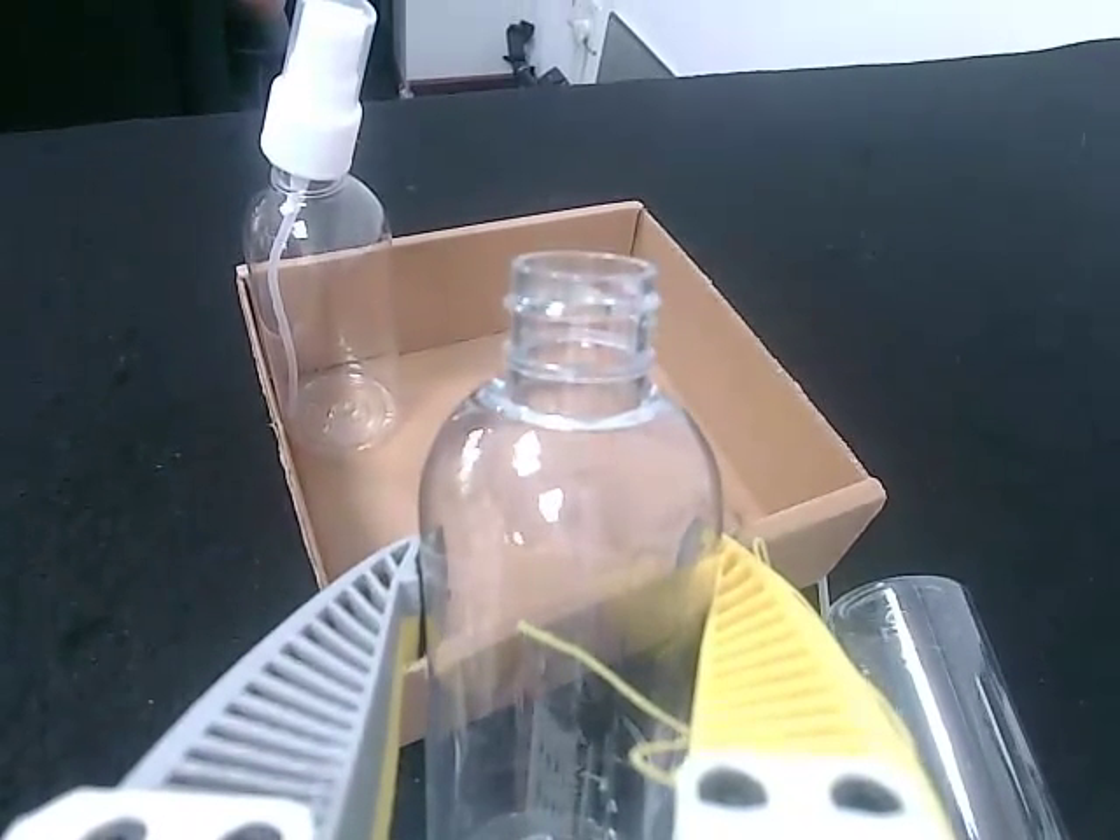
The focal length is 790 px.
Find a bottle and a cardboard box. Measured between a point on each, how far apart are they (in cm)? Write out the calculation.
Bottle: pixel (317, 228), depth ≈ 20.7 cm
Cardboard box: pixel (368, 494), depth ≈ 27.7 cm
Difference across the image ≈ 7.7 cm
Depth difference = 27.7 - 20.7 = 7.0 cm
Straight-line distance = √(difference across the image² + depth difference²) = √(7.7² + 7.0²) = 10.4 cm
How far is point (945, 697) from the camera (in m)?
0.211
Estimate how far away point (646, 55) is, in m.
1.252
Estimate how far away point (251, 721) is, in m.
0.086
